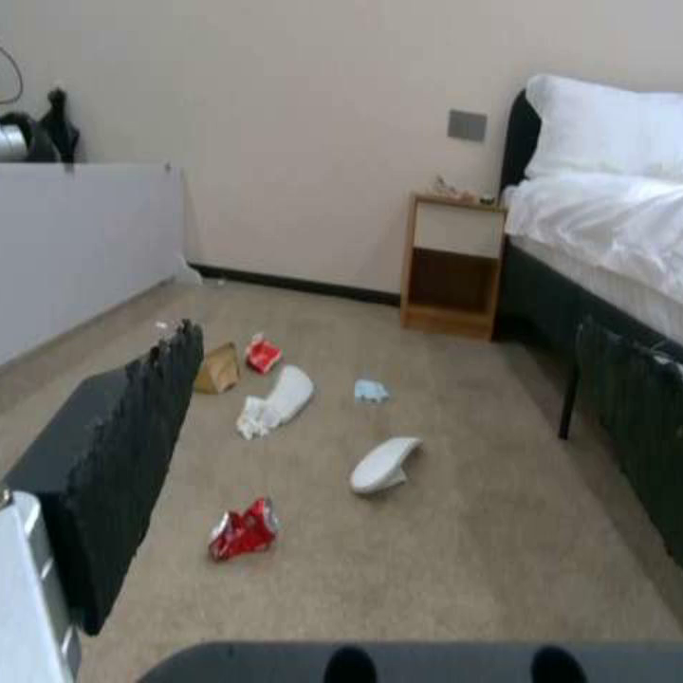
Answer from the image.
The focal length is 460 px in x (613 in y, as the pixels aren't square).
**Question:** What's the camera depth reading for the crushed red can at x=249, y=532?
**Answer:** 809 millimeters

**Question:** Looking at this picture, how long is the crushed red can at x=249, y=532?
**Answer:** 115 millimeters

